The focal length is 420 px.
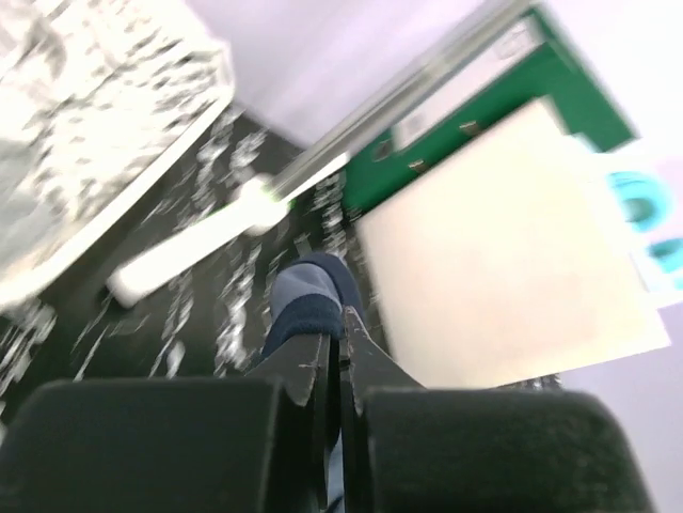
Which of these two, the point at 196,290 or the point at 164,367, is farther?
the point at 196,290

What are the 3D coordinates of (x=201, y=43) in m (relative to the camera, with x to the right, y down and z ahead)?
(-0.139, -0.212, 0.404)

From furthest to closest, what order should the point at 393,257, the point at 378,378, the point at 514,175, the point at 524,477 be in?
the point at 393,257 > the point at 514,175 > the point at 378,378 > the point at 524,477

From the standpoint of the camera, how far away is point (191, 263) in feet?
1.242

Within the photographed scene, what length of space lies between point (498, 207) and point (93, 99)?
1.320 ft

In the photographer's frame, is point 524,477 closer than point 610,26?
Yes

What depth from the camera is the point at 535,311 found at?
0.411 meters

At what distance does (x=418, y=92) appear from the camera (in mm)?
333

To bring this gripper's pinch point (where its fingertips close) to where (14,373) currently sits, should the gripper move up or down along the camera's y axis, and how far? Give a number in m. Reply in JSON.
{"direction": "down", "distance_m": 0.058}

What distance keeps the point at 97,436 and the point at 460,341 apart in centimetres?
46.9

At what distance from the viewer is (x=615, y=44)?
0.475 metres

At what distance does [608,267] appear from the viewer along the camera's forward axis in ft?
1.206

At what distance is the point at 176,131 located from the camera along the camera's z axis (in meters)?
0.372

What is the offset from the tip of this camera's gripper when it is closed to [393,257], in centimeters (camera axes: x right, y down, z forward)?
(6.8, -2.4, 40.0)

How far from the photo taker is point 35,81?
1.098ft

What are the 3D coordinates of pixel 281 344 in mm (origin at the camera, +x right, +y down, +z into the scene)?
(-17, 23, 114)

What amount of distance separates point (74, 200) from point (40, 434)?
347mm

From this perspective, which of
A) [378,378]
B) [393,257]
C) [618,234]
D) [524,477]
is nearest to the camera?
[524,477]

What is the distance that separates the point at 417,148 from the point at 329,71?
0.142 meters

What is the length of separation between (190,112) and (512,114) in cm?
33.2

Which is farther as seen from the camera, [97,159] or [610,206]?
[610,206]

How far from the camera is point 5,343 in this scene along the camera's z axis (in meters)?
0.283

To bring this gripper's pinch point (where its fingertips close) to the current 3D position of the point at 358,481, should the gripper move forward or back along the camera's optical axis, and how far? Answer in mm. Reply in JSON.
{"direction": "back", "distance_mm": 94}

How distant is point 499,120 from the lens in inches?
18.27

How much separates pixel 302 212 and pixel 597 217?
1.067 feet

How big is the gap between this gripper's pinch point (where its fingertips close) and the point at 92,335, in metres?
0.260

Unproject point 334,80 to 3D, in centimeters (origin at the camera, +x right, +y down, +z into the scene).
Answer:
(-1.0, -22.1, 51.1)
